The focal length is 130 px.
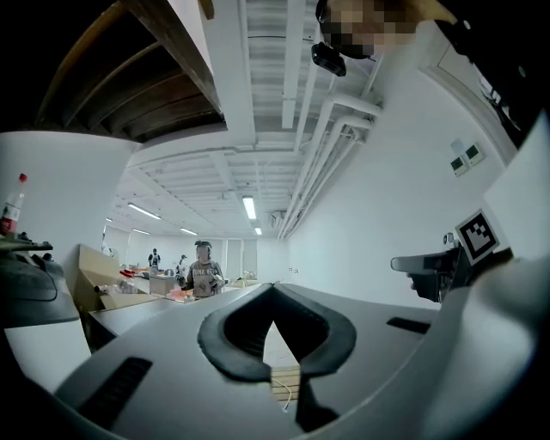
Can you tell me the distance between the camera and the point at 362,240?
46.82 inches

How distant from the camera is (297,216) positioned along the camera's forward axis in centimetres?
356.3

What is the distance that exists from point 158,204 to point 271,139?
3615 millimetres

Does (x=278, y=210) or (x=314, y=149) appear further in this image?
(x=278, y=210)

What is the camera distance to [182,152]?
50.64 inches

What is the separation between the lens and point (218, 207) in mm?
3479

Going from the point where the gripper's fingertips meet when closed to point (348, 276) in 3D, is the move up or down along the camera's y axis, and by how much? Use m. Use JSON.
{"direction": "down", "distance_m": 0.654}

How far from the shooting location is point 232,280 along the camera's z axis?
15.936 feet

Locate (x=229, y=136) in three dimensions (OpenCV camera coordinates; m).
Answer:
(-0.422, -0.852, 1.158)

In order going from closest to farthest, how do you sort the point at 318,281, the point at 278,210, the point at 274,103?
the point at 274,103
the point at 318,281
the point at 278,210

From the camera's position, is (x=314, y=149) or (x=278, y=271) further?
(x=278, y=271)

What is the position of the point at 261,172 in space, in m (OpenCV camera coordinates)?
(-0.164, -0.806, 2.129)

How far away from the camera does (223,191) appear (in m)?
2.23

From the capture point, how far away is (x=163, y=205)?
3.07 m

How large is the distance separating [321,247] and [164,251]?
5.57m

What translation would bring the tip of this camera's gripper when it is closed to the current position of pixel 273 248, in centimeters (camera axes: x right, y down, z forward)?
(8.7, 113.5, 507.2)

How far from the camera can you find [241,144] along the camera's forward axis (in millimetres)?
1282

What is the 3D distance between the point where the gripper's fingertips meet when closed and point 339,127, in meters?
1.33

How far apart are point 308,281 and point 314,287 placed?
0.40 metres

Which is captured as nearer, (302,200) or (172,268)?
(302,200)

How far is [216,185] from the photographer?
96.48 inches

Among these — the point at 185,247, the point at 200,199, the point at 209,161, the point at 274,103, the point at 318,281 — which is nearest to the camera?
the point at 274,103

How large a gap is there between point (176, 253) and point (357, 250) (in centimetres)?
555.6

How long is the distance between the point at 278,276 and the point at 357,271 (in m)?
4.03

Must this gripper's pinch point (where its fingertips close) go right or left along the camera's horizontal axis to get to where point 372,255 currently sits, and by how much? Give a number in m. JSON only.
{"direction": "right", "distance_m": 0.948}

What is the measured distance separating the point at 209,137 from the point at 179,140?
1.157 feet

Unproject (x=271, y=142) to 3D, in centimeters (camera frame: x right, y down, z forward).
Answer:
(0.7, -84.8, 129.7)
